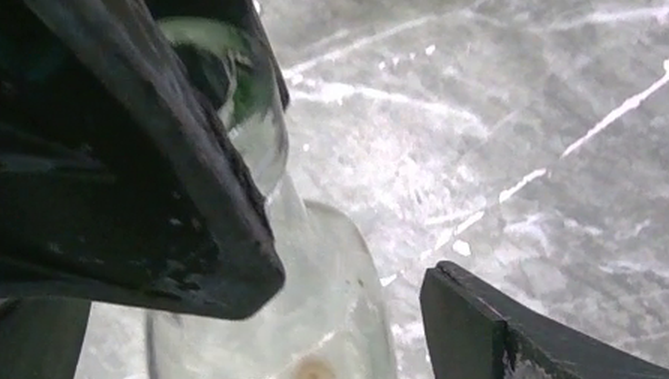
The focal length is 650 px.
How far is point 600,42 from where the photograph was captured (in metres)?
0.39

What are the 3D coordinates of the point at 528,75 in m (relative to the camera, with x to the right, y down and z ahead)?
(0.111, -0.066, 0.386)

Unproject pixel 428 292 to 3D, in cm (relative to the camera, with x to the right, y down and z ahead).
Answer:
(2.0, 2.3, 14.6)

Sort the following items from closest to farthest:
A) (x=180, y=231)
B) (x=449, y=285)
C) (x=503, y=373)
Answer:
(x=180, y=231)
(x=503, y=373)
(x=449, y=285)

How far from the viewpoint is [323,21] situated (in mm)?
421

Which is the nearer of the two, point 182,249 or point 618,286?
point 182,249

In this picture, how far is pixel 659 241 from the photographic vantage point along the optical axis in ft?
1.10

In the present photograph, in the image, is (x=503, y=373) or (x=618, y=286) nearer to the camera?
(x=503, y=373)

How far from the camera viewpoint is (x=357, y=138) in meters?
0.38

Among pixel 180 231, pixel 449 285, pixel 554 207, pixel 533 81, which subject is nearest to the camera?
pixel 180 231

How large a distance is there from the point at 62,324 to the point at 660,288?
0.949 feet

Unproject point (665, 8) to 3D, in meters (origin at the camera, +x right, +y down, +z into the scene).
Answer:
(0.192, -0.106, 0.396)

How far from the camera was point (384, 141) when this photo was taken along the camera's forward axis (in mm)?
377

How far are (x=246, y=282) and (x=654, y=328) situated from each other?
11.24 inches

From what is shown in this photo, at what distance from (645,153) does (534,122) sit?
0.191 feet

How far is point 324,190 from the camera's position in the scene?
36.7 centimetres

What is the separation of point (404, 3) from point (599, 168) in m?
0.16

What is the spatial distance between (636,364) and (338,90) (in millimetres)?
321

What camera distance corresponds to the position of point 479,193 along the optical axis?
356 millimetres

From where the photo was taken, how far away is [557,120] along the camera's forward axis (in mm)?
371

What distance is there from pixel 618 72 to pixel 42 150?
37.1 cm

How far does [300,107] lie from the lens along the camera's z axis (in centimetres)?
39.3

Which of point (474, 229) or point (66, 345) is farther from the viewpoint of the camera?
point (474, 229)
